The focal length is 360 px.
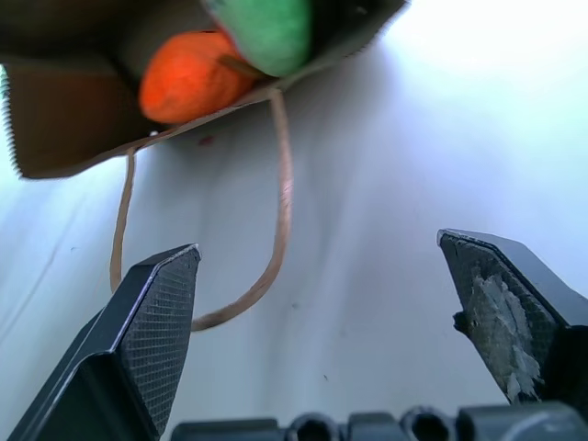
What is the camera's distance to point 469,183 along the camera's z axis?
152mm

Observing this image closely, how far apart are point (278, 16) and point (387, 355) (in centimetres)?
15.8

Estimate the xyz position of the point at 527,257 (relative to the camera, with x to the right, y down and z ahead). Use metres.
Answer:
(0.048, 0.007, 0.073)

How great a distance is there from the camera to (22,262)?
30.7cm

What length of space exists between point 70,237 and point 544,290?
0.317 metres

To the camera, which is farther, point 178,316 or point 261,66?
point 261,66

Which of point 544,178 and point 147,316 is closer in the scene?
point 147,316

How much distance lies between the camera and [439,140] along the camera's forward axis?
16.9cm

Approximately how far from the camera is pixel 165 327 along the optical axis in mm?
78

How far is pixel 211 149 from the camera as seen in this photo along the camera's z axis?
0.243m

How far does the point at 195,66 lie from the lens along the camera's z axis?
207 millimetres

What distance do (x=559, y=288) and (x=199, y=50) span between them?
208mm

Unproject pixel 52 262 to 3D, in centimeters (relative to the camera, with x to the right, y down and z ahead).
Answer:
(-18.8, 3.3, 28.5)

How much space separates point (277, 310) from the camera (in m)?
0.162

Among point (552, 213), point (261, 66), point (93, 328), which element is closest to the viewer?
point (93, 328)

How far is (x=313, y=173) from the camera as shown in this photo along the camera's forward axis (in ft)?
0.629

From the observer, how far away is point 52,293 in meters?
0.264

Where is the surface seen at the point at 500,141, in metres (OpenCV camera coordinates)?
(0.090, -0.034, 0.155)

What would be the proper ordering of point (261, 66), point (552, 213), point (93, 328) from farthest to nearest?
point (261, 66) → point (552, 213) → point (93, 328)

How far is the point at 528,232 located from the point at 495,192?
21mm

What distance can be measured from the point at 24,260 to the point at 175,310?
299 millimetres

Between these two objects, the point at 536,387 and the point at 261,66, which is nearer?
the point at 536,387

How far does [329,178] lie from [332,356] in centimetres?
8.6
